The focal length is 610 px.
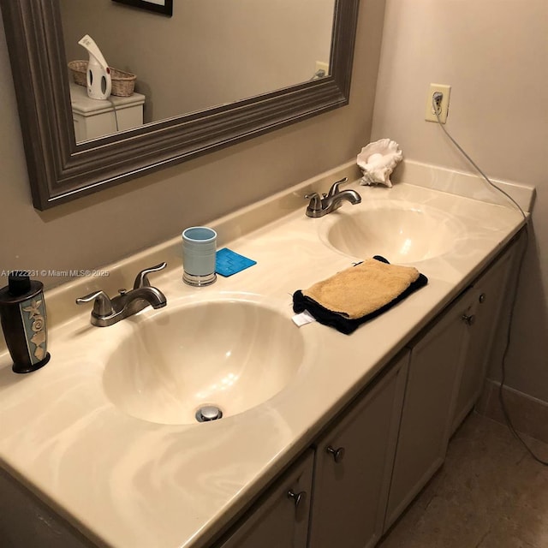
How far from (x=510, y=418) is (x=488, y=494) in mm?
335

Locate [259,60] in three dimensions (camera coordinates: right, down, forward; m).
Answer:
(-0.04, -0.54, 1.53)

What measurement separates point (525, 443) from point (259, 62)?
154cm

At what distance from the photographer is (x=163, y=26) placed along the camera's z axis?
1261 millimetres

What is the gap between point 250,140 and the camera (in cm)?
155

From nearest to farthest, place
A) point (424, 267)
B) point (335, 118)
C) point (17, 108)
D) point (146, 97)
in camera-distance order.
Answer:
point (17, 108) → point (146, 97) → point (424, 267) → point (335, 118)

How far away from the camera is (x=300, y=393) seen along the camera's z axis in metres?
1.04

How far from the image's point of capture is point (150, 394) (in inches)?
47.1

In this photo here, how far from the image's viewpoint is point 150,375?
1.22 m

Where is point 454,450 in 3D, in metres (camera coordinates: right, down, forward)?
(0.61, 0.60, 2.05)

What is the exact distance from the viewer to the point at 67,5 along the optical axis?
3.35 ft

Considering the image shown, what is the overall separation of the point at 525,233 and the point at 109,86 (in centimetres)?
131

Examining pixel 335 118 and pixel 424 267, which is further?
pixel 335 118

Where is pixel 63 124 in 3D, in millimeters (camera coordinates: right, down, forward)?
(-369, -262, 1069)

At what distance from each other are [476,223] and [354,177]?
0.45 meters

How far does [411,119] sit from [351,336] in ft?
3.31

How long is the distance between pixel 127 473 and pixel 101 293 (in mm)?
407

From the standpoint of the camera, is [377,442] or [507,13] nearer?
[377,442]

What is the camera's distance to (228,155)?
150 centimetres

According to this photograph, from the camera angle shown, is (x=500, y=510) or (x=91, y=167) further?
(x=500, y=510)

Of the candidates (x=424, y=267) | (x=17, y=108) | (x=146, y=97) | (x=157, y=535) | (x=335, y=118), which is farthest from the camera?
(x=335, y=118)

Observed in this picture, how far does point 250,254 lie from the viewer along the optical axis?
1.51 metres

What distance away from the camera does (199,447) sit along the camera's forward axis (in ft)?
3.02
